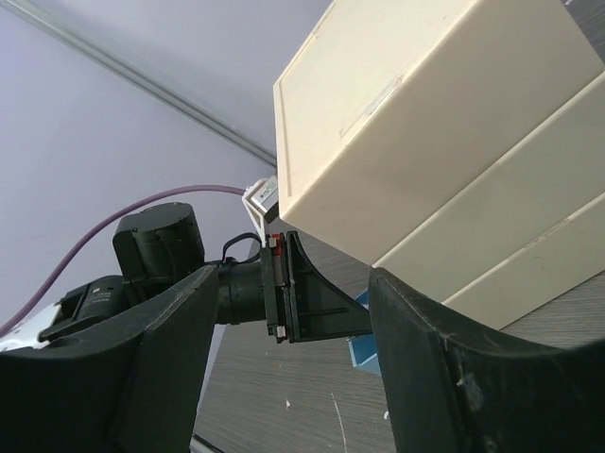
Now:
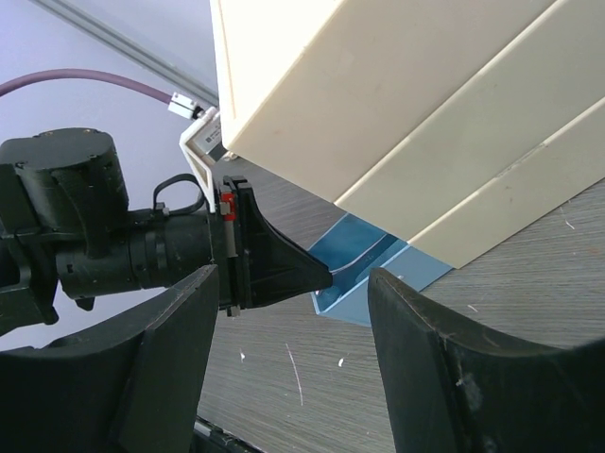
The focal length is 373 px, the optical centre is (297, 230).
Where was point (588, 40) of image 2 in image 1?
[594, 136]
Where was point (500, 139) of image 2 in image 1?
[524, 214]
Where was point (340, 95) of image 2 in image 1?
[378, 182]
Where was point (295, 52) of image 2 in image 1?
[341, 152]
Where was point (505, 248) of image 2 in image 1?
[543, 312]
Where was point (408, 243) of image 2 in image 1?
[444, 303]
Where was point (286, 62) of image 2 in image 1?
[334, 159]
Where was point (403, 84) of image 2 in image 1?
[430, 173]
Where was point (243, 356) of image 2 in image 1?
[288, 404]
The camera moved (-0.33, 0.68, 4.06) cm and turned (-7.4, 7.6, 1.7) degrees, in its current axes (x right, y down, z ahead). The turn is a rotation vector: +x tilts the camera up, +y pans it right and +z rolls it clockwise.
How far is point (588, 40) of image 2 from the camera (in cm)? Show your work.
Match in image 1: (594, 136)
Lens distortion: small
Without the rotation = (594, 136) rotated by (7.4, -7.6, -1.7) degrees = (527, 86)
Shift in x = 527 − 588 = -61 px
Pixels from centre = 527 − 297 = 230 px
Depth = (focal length × move right − pixels from centre × move ahead) / shift = (373 × (-0.33) − 230 × 4.06) / (-61) = (-123.09 − 933.8) / (-61) = -1056.89 / (-61) = 17.3 cm
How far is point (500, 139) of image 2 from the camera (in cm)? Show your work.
Match in image 1: (524, 214)
Lens distortion: small
Without the rotation = (524, 214) rotated by (7.4, -7.6, -1.7) degrees = (462, 162)
Shift in x = 462 − 500 = -38 px
Pixels from centre = 462 − 297 = 165 px
Depth = (focal length × move right − pixels from centre × move ahead) / shift = (373 × (-0.33) − 165 × 4.06) / (-38) = (-123.09 − 669.9) / (-38) = -792.99 / (-38) = 20.9 cm
